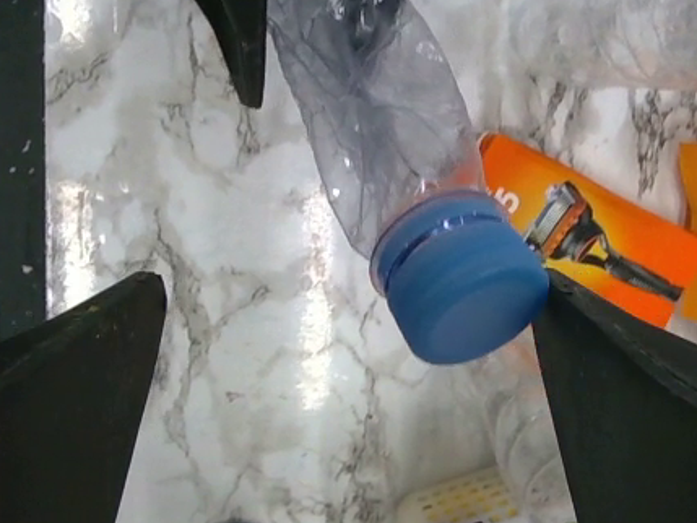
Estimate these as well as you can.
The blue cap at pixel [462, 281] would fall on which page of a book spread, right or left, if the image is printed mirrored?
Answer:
left
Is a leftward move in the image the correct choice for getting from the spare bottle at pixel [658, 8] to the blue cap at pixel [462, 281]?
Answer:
yes
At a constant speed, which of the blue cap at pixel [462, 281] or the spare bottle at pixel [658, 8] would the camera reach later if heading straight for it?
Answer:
the spare bottle
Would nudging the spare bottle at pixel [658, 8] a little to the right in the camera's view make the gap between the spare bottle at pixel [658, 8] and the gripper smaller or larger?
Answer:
larger
